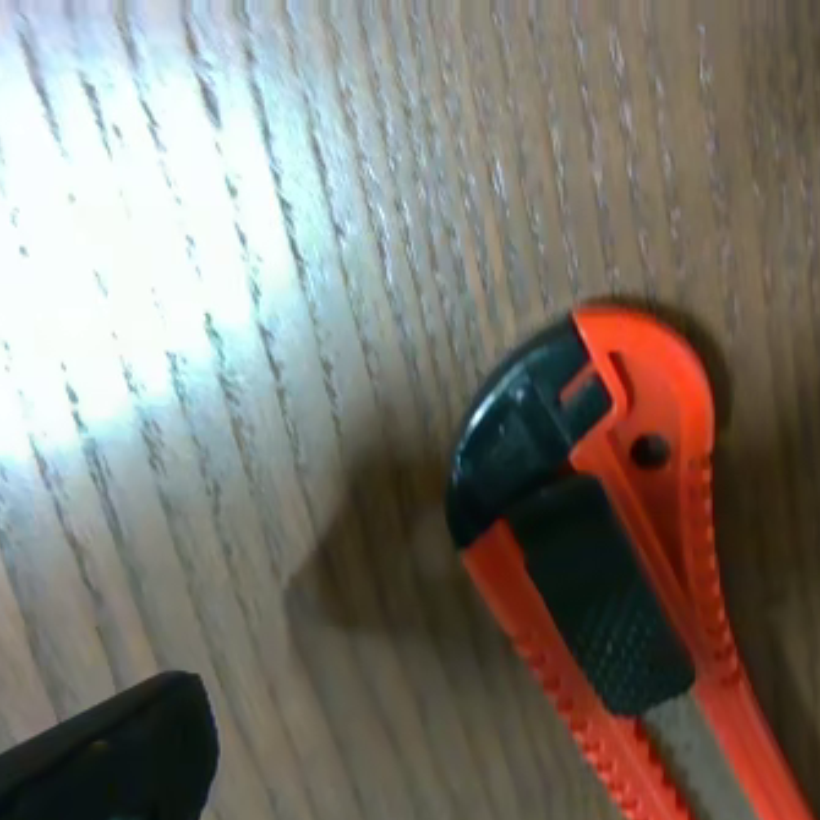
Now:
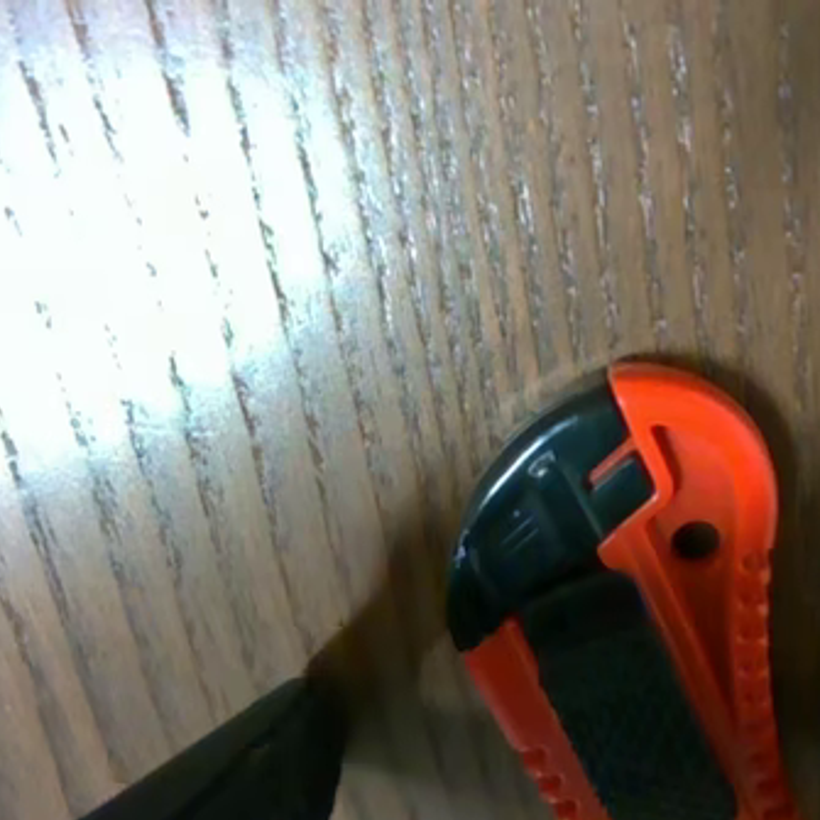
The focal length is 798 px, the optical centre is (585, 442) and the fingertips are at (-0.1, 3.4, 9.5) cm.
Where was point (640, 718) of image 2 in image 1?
[612, 601]
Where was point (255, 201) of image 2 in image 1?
[276, 181]
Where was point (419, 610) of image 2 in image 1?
[421, 518]
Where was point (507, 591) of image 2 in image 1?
[496, 496]
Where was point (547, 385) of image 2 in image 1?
[522, 327]
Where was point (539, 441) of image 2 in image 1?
[517, 368]
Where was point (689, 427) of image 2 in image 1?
[639, 352]
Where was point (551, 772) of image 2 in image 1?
[538, 650]
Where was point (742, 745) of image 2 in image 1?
[698, 621]
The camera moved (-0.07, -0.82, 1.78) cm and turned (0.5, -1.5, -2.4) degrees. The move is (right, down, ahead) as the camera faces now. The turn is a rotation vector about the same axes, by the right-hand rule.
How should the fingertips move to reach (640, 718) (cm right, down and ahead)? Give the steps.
Match in image 1: (612, 601)
Lens distortion: small
With the camera's turn undone = (612, 601) rotated by (-0.5, 1.5, 2.4) degrees = (626, 610)
Disparity in y = 610 - 718 = -108 px
Pixels from centre = 610 - 442 = 168 px
Depth = (focal length · move down - pixels from centre · move ahead) / disparity = (798 · (-0.82) - 168 · 1.78) / (-108) = (-654.36 - 299.04) / (-108) = -953.4 / (-108) = 8.8 cm
Right of the camera = (x - centre x) · depth / focal length = (640 - 585) · 8.8 / 798 = 0.6 cm
Down from the camera = (y - centre y) · depth / focal length = (718 - 442) · 8.8 / 798 = 3.0 cm
From the fingertips = (right, down, depth) - fingertips = (0.6, 3.0, 8.8) - (-0.1, 3.4, 9.5) = (0.7, -0.4, -0.7) cm
Between the fingers? yes
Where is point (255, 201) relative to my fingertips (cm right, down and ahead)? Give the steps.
Match in image 1: (276, 181)
Lens distortion: small
With the camera's turn undone = (276, 181) rotated by (-0.5, 1.5, 2.4) degrees = (311, 179)
Disparity in x = 311 - 255 = 56 px
Pixels from centre = 311 - 585 = -274 px
Depth = (focal length · move right - pixels from centre · move ahead) / disparity = (798 · (-0.07) - (-274) · 1.78) / 56 = (-55.86 - (-487.72)) / 56 = 431.86 / 56 = 7.7 cm
Right of the camera = (x - centre x) · depth / focal length = (255 - 585) · 7.7 / 798 = -3.2 cm
Down from the camera = (y - centre y) · depth / focal length = (201 - 442) · 7.7 / 798 = -2.3 cm
From the fingertips = (right, down, depth) - fingertips = (-3.2, -2.3, 7.7) - (-0.1, 3.4, 9.5) = (-3.1, -5.7, -1.8) cm
Between the fingers? no
